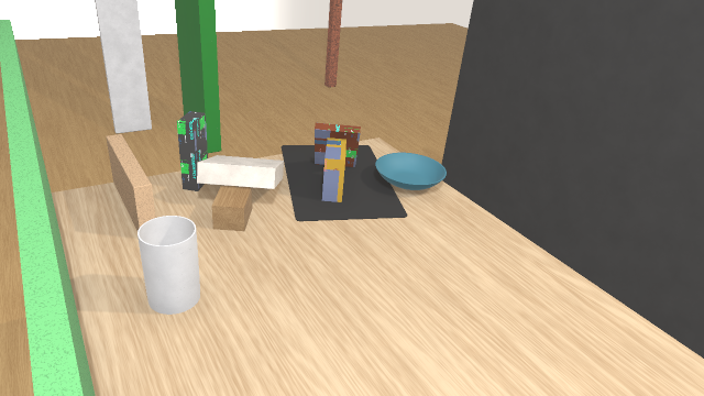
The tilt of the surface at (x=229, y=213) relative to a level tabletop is 90 degrees.
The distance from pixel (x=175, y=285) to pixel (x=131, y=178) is 10.0 inches.
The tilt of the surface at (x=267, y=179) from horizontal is 70 degrees.
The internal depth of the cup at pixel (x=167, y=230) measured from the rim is 4.7 inches.
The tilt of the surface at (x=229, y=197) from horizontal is 0 degrees.
